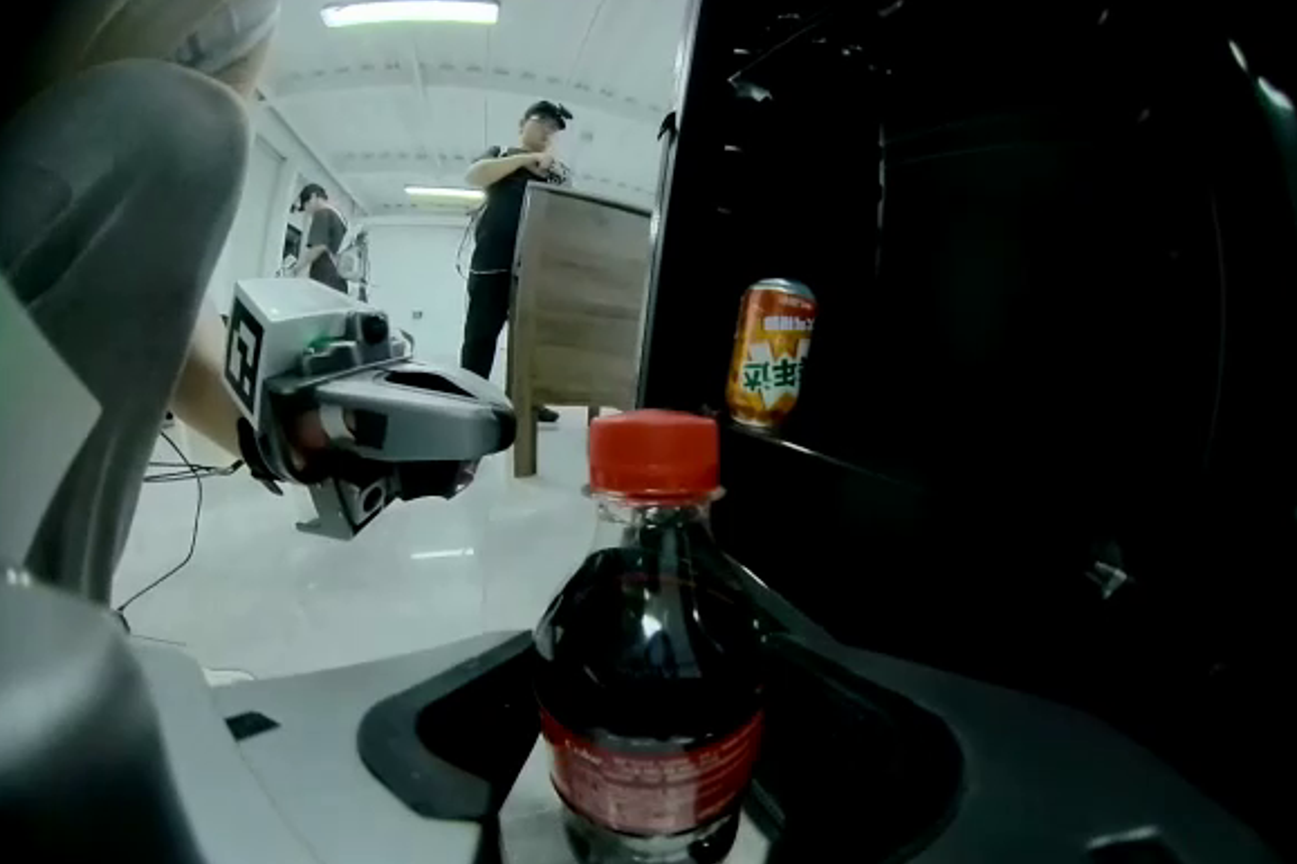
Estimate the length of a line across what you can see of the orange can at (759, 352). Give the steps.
Real size ≈ 5.7 cm
Edge pixels: (735, 348), (803, 360)
Size in pixels = √((803 - 735)² + (360 - 348)²) = 69 px
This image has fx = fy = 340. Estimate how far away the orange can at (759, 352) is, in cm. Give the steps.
Depth = focal length · real size / size in pixels = 340 · 5.7 / 69 = 28.1 cm
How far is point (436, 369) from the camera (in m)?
0.155
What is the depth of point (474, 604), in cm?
38.3
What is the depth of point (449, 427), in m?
0.137
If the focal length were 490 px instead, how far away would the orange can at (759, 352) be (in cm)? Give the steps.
Depth = focal length · real size / size in pixels = 490 · 5.7 / 69 = 40.5 cm
